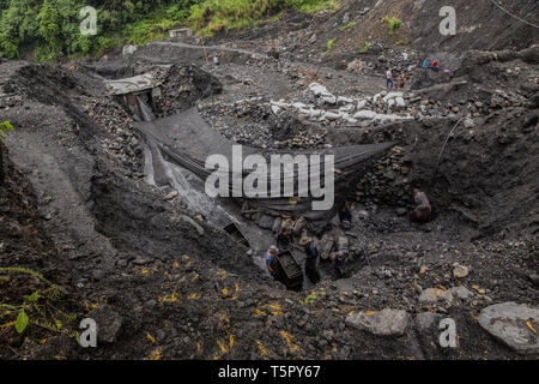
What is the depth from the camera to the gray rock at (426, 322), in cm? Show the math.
Opposite edges: (414, 318), (441, 318)
Actual span parallel to the image plane ≈ 31.0 cm
Span in pixels = 441 - 414 = 27 px
Focal length ≈ 300 px
Distance = focal length · actual span / span in pixels = 300 · 31.0 / 27 = 344.4 cm
